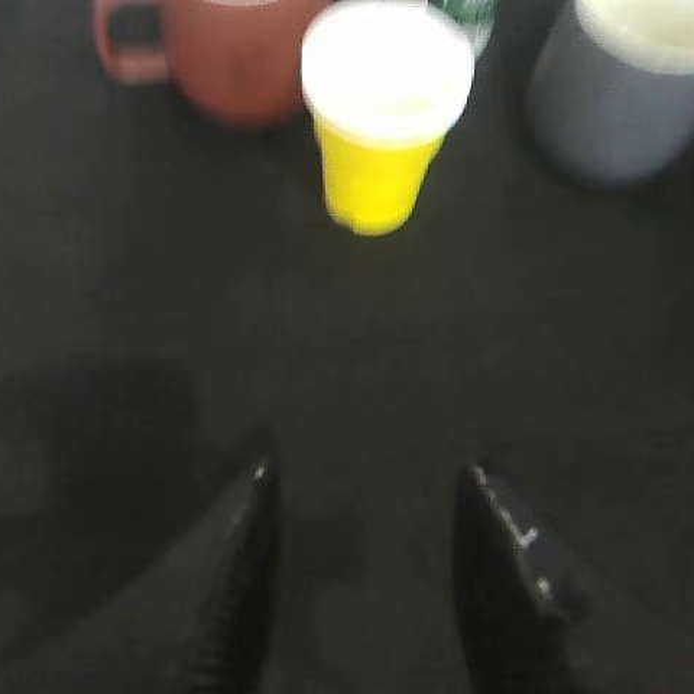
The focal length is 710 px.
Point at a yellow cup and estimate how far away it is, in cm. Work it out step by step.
Position in the image: (379, 122)
Endpoints: (311, 117), (459, 117)
Size in the image = 459 - 311 = 148 px
Actual size ≈ 6.2 cm
Depth = focal length × actual size / size in the image = 710 × 6.2 / 148 = 29.7 cm
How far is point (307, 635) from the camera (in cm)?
27.1
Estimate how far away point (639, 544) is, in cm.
29.5
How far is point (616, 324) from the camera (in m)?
0.34
